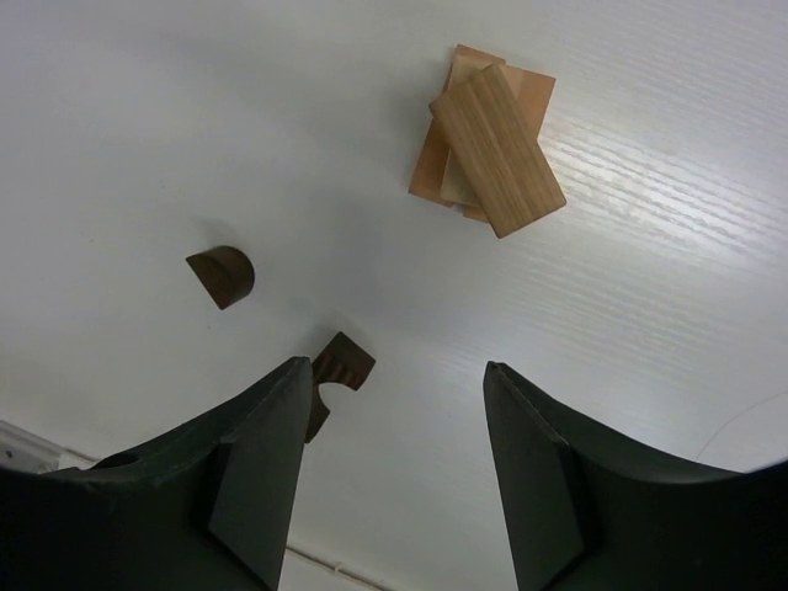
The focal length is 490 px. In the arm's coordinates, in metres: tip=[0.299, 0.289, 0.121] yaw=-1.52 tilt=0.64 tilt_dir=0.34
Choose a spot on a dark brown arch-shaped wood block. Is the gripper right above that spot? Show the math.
Dark brown arch-shaped wood block: pixel (342, 363)
Going straight down, the gripper lands at: (443, 282)
Gap right in the picture ≈ -0.053 m
Gap up in the picture ≈ -0.042 m
Picture right, in the arm's axes = (cos(yaw), sin(yaw)) = (cos(-1.52), sin(-1.52)) = (0.051, -0.999)
Picture up, in the arm's axes = (-sin(yaw), cos(yaw)) = (0.999, 0.051)
Move = gap right × picture right + gap up × picture up = -0.053 × (0.051, -0.999) + (-0.042) × (0.999, 0.051) = (-0.045, 0.051) m
New position = tip + move = (0.299, 0.289) + (-0.045, 0.051) = (0.254, 0.340) m
Distance to move = √((-0.045)² + 0.051²) = 0.068 m
Lined up (within 0.02 m)? 0.068 ≥ 0.02, so no
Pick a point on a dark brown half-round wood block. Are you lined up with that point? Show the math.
Dark brown half-round wood block: pixel (223, 270)
Going straight down, the gripper lands at: (443, 282)
Gap right in the picture ≈ -0.120 m
Gap up in the picture ≈ 0.009 m
Picture right, in the arm's axes = (cos(yaw), sin(yaw)) = (cos(-1.52), sin(-1.52)) = (0.051, -0.999)
Picture up, in the arm's axes = (-sin(yaw), cos(yaw)) = (0.999, 0.051)
Move = gap right × picture right + gap up × picture up = -0.120 × (0.051, -0.999) + 0.009 × (0.999, 0.051) = (0.003, 0.120) m
New position = tip + move = (0.299, 0.289) + (0.003, 0.120) = (0.302, 0.409) m
Distance to move = √(0.003² + 0.120²) = 0.120 m
Lined up (within 0.02 m)? 0.120 ≥ 0.02, so no
